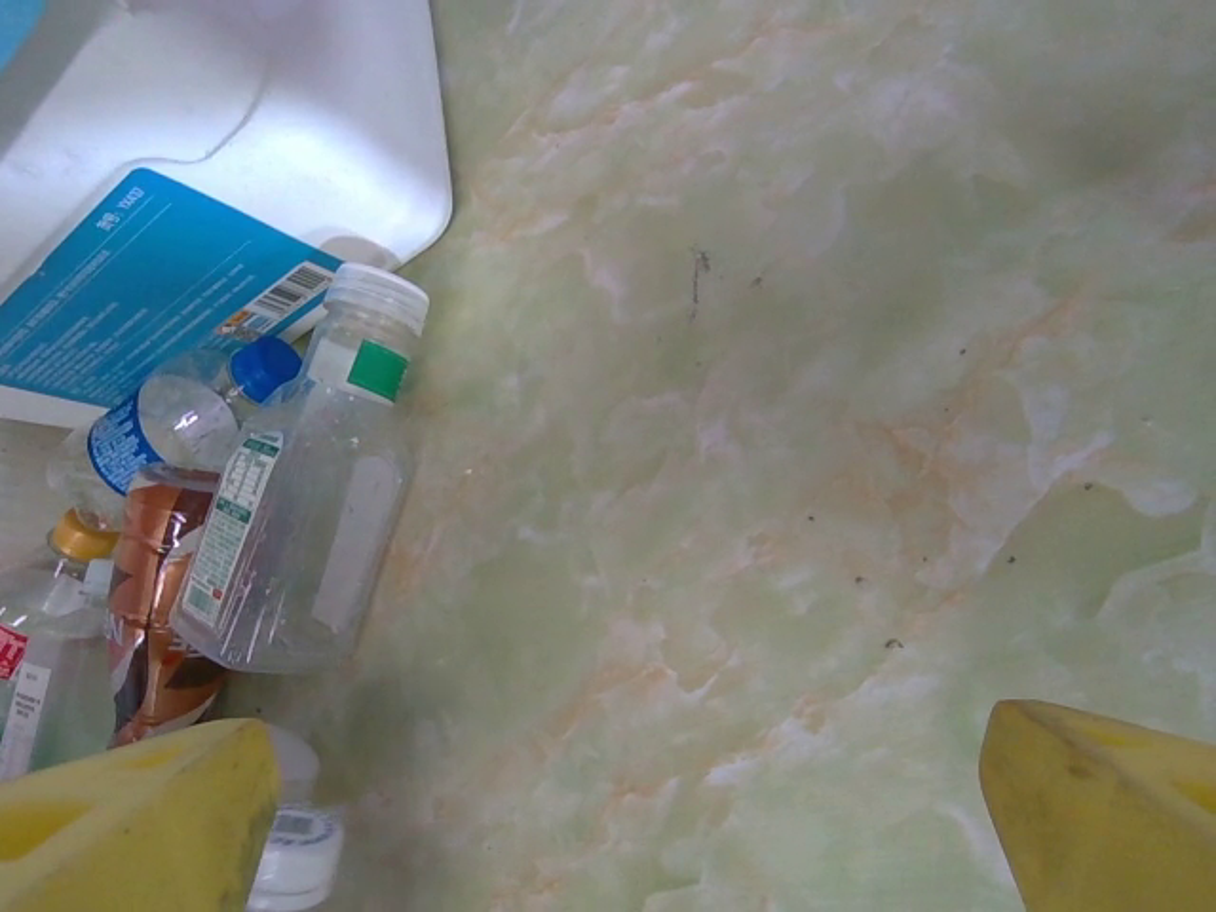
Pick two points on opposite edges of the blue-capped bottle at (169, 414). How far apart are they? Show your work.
Real span ≈ 5.4 cm
Endpoints: (145, 382), (212, 470)
Apparent span = √((212 - 145)² + (470 - 382)²) = 111 px
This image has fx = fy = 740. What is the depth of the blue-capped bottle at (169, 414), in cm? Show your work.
Distance = focal length × real span / apparent span = 740 × 5.4 / 111 = 36.0 cm
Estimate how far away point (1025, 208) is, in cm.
20.4
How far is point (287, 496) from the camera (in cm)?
27.6
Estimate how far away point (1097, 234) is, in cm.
19.3
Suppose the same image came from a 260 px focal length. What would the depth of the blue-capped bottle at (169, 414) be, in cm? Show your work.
Distance = focal length × real span / apparent span = 260 × 5.4 / 111 = 12.6 cm
